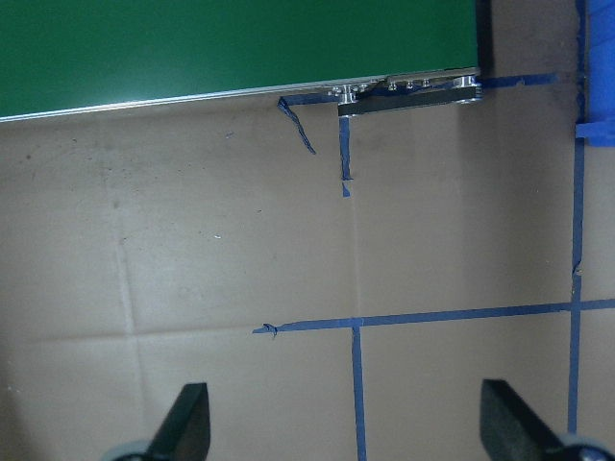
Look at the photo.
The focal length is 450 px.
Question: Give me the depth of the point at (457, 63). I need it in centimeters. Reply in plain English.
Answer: The point at (457, 63) is at a depth of 37.4cm.

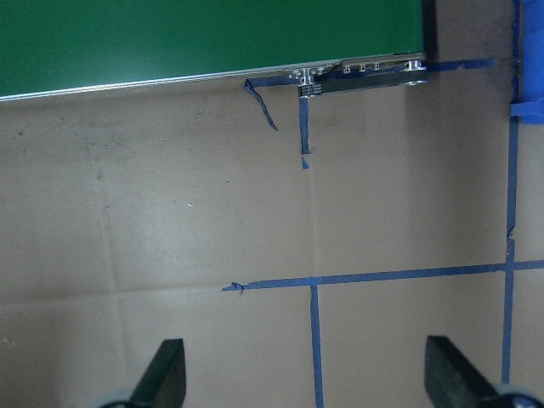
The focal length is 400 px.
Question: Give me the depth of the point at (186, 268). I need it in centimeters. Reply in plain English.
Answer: The point at (186, 268) is at a depth of 48.7cm.

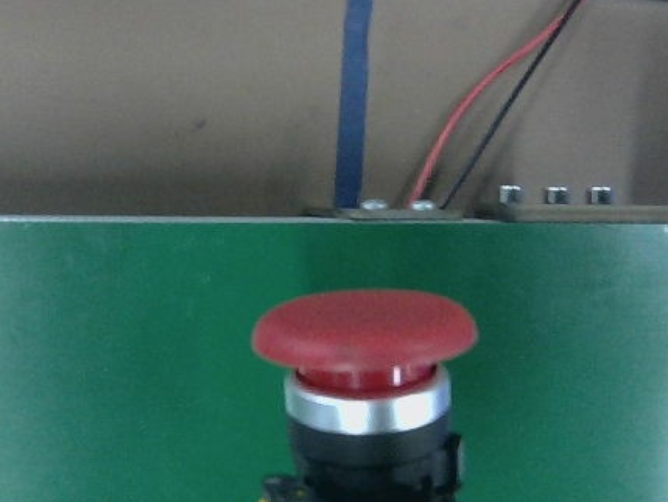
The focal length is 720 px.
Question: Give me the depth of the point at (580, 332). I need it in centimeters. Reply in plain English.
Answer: The point at (580, 332) is at a depth of 21.9cm.

